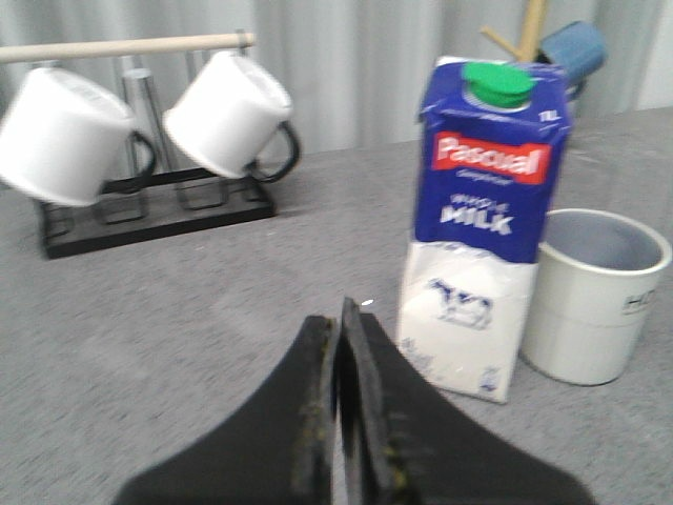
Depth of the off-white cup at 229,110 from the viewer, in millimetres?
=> Roughly 451 mm from the viewpoint.
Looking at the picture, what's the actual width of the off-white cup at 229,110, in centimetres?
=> 8.3 cm or so.
